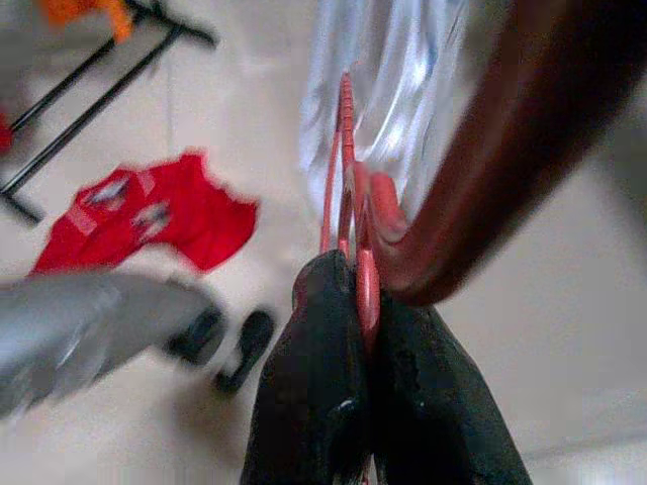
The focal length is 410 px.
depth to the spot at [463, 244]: 6.2 centimeters
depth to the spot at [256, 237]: 86.2 centimeters
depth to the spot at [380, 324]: 6.7 centimeters
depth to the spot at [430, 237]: 6.5 centimeters
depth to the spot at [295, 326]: 6.7 centimeters
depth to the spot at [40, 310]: 28.8 centimeters
